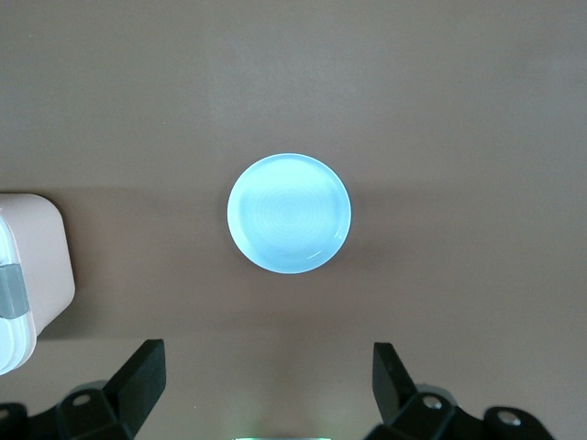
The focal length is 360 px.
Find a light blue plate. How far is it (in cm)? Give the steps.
Pixel: (289, 214)
Endpoints: (245, 170), (332, 257)
Size in the image = √((332 - 245)² + (257 - 170)²) = 123 px
Real size ≈ 18.6 cm
Depth = focal length × real size / size in the image = 360 × 18.6 / 123 = 54.4 cm
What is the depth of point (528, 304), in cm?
58.3
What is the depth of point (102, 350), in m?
0.610
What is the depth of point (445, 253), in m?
0.562
